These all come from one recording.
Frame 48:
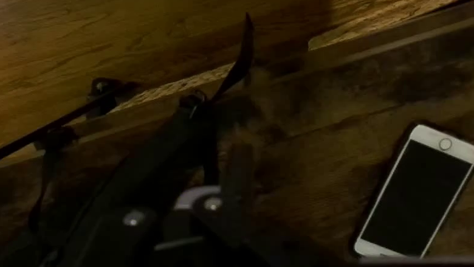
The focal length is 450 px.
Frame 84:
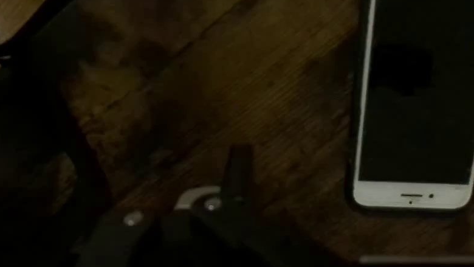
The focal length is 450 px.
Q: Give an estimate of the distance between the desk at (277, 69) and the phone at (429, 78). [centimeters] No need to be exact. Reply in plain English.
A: The 3D distance between the desk at (277, 69) and the phone at (429, 78) comes to 8 cm.
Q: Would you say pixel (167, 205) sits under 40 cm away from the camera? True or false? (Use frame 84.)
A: true
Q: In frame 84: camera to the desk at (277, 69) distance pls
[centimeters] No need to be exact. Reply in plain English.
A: The estimated depth of the desk at (277, 69) from the camera is 23 cm.
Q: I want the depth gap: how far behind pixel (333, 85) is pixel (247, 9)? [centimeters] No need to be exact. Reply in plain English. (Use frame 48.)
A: The additional distance from the camera to pixel (247, 9), beyond pixel (333, 85), is 73 cm.
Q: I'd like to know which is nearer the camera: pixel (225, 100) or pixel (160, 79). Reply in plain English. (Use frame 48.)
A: Comparing pixel (225, 100) and pixel (160, 79), the smaller distance from the camera belongs to pixel (225, 100).
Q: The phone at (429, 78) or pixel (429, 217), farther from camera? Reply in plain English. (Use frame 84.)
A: Given the phone at (429, 78) and pixel (429, 217), the farther one from the lens is pixel (429, 217).
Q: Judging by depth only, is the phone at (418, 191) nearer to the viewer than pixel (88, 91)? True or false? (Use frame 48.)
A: true
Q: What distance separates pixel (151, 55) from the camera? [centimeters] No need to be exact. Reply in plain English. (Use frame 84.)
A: Relative to the camera, pixel (151, 55) sits at a depth of 23 cm.
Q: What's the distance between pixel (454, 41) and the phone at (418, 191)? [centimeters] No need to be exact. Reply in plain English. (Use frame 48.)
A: The straight-line distance between pixel (454, 41) and the phone at (418, 191) is 13 cm.
